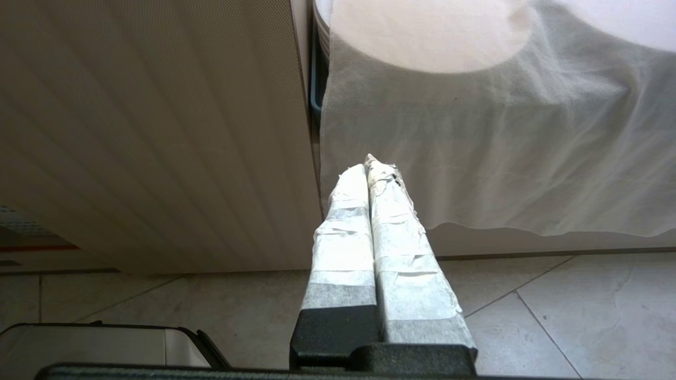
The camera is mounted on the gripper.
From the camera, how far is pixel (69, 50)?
Its depth is about 24.8 cm.
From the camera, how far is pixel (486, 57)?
Its depth is about 32.2 cm.
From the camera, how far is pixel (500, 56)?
Its depth is about 32.2 cm.
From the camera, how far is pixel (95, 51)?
Its depth is about 24.8 cm.
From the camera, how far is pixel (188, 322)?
Its depth is about 73.4 cm.
